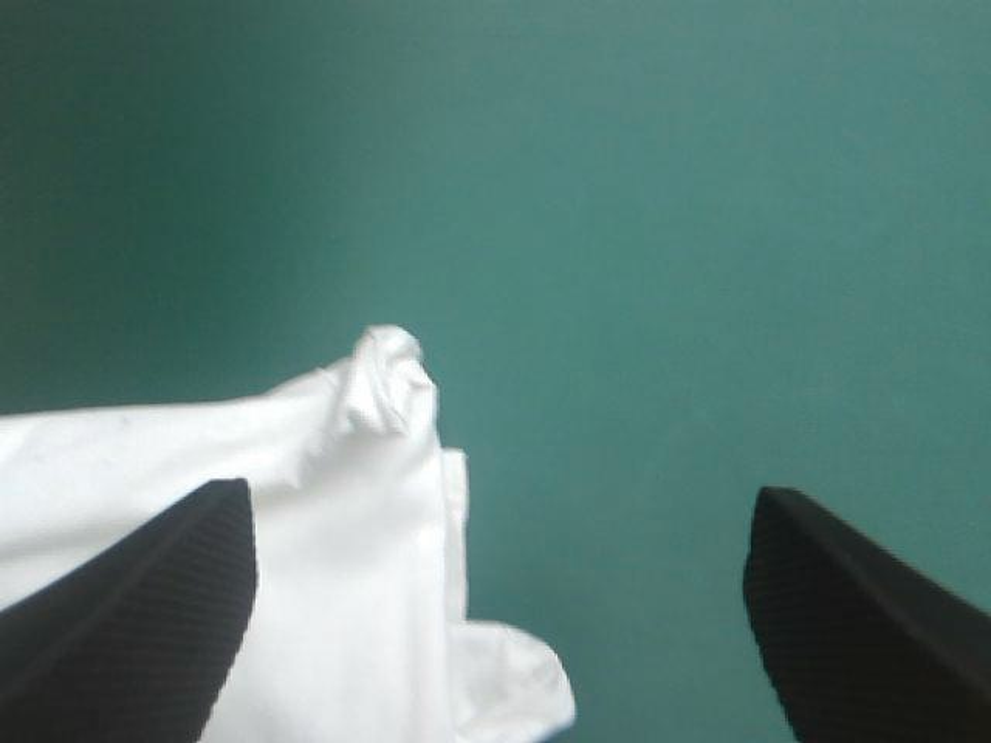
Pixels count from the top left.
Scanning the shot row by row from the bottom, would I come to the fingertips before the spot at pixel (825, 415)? Yes.
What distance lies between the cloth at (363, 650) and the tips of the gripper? 160 millimeters in a straight line.
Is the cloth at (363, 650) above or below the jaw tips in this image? In the image, the cloth at (363, 650) is below the jaw tips.
